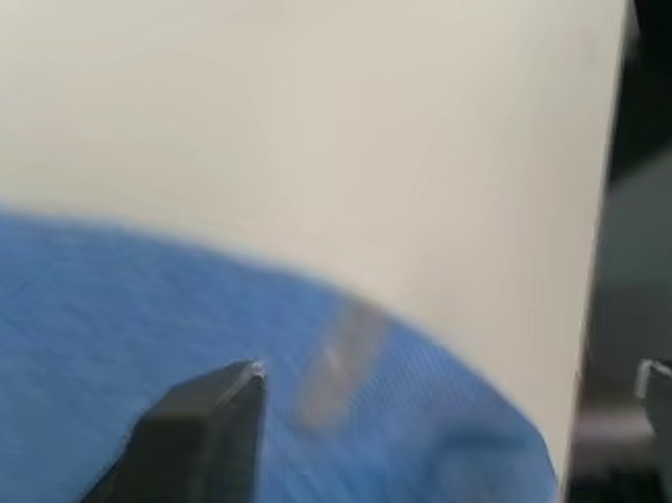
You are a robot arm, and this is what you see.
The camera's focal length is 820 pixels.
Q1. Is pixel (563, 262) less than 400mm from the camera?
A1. yes

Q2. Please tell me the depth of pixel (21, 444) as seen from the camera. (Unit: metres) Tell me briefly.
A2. Seen from the camera, pixel (21, 444) lies at a depth of 0.111m.

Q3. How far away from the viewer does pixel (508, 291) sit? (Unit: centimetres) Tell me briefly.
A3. Pixel (508, 291) sits 16.8cm from the camera.

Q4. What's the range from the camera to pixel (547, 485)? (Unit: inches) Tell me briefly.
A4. The z-distance from the camera to pixel (547, 485) is 5.6in.

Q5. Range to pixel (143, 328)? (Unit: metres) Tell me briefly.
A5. The estimated depth of pixel (143, 328) from the camera is 0.126m.

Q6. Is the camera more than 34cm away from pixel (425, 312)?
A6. no

